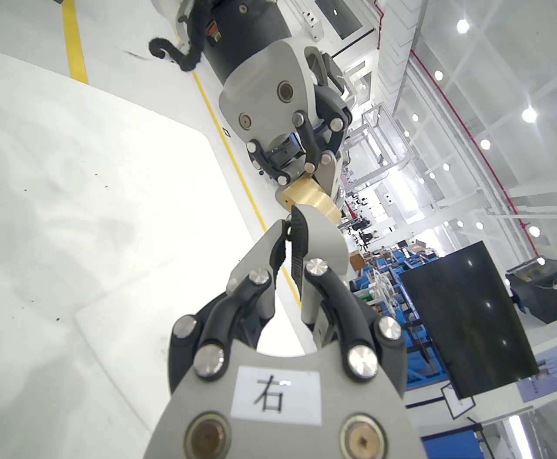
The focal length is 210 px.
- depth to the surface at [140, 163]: 15.9 in
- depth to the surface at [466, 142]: 170.8 in
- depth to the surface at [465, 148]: 172.6 in
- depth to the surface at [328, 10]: 211.9 in
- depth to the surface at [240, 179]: 97.7 in
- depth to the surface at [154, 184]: 16.3 in
